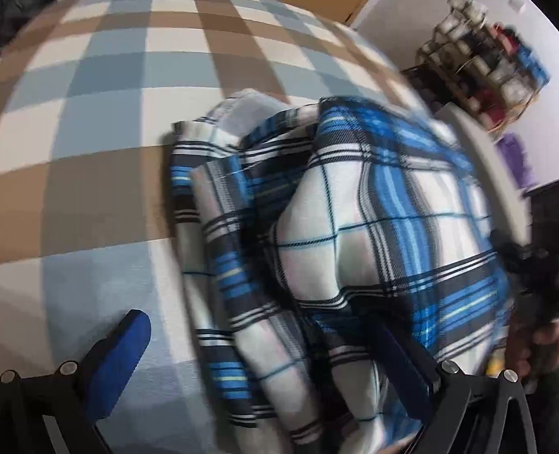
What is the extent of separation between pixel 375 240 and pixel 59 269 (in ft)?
0.451

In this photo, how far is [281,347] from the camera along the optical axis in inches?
3.75

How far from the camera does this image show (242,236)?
107mm

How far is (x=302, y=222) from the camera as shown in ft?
0.304

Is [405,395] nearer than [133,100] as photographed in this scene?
Yes

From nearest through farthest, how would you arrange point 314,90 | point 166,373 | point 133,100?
1. point 166,373
2. point 133,100
3. point 314,90

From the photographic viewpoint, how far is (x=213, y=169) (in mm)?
113

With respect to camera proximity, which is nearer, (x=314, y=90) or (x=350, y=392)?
(x=350, y=392)

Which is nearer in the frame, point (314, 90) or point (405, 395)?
point (405, 395)

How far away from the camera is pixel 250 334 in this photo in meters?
0.096

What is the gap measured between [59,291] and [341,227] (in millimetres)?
125

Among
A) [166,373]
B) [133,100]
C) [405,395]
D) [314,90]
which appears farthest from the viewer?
[314,90]

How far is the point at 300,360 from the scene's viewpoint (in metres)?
0.095

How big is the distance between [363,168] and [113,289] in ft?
0.395

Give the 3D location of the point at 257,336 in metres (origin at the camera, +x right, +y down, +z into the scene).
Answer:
(-0.008, 0.044, 0.095)

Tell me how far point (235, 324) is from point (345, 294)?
4.6 cm

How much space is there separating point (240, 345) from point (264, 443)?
0.051m

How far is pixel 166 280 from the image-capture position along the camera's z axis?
0.354 ft

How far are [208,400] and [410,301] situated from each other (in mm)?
98

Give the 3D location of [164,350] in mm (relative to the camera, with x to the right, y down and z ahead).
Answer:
(-50, 54, 95)

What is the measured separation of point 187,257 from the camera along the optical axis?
0.362ft

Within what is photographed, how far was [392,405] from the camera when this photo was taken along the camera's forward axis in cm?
8.6

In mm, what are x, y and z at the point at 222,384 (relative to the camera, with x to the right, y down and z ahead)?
(-23, 67, 93)
